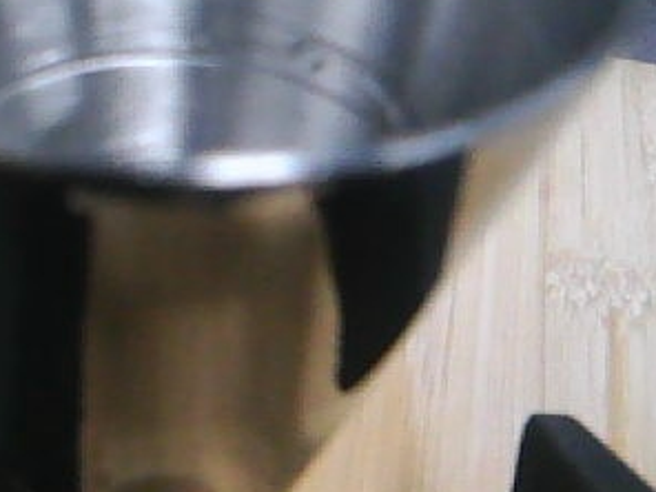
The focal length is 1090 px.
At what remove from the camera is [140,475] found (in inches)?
2.65

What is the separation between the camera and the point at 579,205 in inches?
8.83

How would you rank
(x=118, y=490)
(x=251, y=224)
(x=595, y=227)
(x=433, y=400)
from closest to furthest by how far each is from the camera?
(x=251, y=224)
(x=118, y=490)
(x=433, y=400)
(x=595, y=227)

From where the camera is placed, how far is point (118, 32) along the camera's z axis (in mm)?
85

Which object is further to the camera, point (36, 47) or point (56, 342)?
point (36, 47)

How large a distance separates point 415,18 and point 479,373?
11.6 centimetres

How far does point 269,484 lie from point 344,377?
0.58 inches

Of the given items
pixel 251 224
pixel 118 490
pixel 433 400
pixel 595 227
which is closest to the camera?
pixel 251 224

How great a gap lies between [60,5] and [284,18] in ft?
0.057

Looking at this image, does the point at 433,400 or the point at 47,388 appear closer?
the point at 47,388

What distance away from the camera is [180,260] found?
0.047 metres

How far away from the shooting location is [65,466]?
68 millimetres

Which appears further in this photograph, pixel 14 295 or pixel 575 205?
pixel 575 205

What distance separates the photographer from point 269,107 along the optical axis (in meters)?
0.090

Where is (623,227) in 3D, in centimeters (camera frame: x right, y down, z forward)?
(5.9, -0.4, 22.1)

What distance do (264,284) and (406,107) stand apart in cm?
3.8

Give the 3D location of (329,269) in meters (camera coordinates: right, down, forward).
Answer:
(0.000, 0.001, 0.049)

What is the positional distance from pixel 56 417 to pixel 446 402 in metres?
0.126

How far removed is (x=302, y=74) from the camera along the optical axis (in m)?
0.087

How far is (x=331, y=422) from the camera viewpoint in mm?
70

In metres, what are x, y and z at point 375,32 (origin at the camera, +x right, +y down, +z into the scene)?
(0.004, -0.016, 0.082)

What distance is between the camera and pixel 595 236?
0.218 m
